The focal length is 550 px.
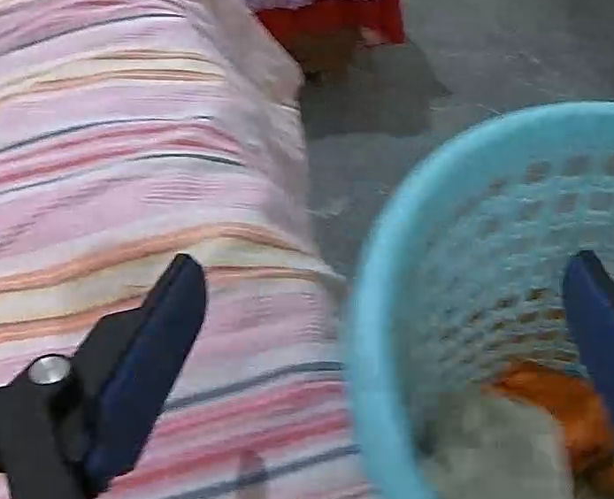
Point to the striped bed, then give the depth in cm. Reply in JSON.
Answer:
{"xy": [72, 131], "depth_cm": 22.2}

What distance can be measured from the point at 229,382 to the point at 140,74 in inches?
6.61

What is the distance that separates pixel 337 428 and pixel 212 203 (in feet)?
0.32

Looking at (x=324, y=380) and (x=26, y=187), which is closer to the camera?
(x=324, y=380)

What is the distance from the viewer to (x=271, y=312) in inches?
7.03

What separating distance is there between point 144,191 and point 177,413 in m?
0.09

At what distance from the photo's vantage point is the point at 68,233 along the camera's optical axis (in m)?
0.19

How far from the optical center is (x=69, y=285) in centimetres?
17.8

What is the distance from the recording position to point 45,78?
0.817 ft

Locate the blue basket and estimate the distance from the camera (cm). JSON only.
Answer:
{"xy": [559, 157], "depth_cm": 23.4}

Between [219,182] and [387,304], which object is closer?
[387,304]

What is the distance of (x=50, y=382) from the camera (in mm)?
76

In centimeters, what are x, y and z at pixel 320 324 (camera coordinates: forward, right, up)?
(18.1, 0.4, -2.5)

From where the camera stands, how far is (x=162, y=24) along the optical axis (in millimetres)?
288

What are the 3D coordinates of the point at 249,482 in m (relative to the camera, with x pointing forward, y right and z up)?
(0.138, -0.017, -0.063)

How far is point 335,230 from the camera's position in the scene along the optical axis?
2.753 feet

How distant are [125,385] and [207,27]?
0.29 meters

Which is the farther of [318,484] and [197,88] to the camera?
[197,88]

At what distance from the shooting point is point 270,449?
14.5cm
